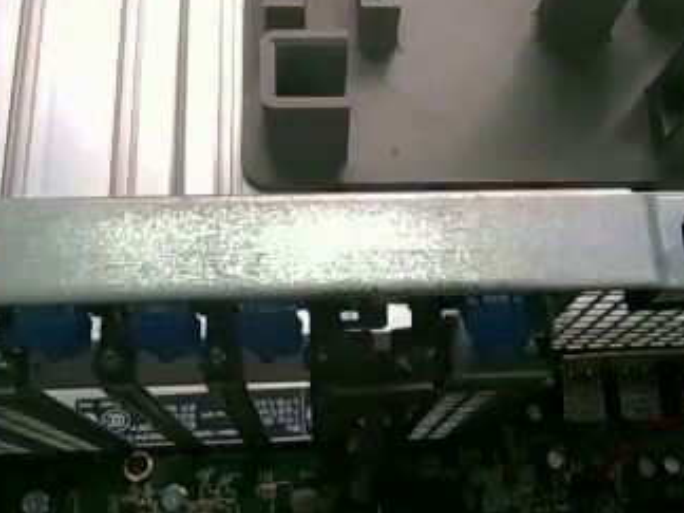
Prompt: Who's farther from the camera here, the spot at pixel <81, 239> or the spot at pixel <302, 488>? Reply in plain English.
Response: The spot at pixel <302, 488> sits farther back.

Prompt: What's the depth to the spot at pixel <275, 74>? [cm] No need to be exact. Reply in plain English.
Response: Estimated at 28 cm.

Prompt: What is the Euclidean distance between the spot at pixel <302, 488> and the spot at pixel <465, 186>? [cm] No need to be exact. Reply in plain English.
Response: It's about 13 cm.

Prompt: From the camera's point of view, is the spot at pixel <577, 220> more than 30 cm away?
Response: no

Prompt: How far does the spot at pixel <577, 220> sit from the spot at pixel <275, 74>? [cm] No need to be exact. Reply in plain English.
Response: I'd say 17 cm.

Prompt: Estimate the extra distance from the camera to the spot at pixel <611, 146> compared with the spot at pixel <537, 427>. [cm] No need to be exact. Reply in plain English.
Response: Something like 5 cm.

